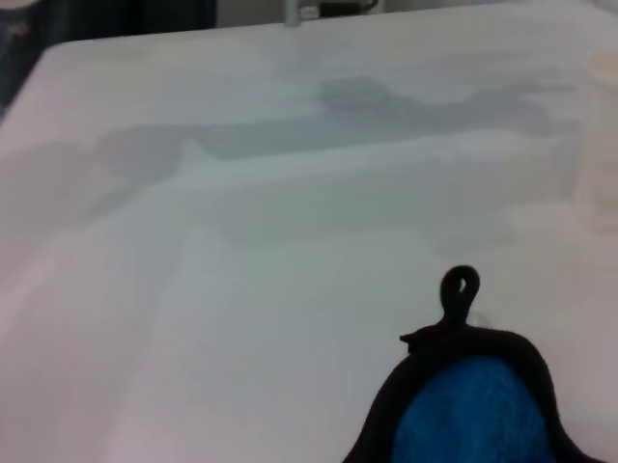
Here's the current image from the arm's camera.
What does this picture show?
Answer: A blue fabric item with black edging and a small black loop sits at the bottom of the view, in front of a mostly bare white surface with blurry shadows and a pale object at the right edge.
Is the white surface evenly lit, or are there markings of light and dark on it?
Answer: It has soft grey shadows and brighter patches across it.
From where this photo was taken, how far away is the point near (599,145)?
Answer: 11.8in
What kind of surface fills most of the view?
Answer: A smooth white surface, like a tabletop
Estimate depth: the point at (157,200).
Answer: 14.1in
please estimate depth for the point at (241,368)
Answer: 9.6in
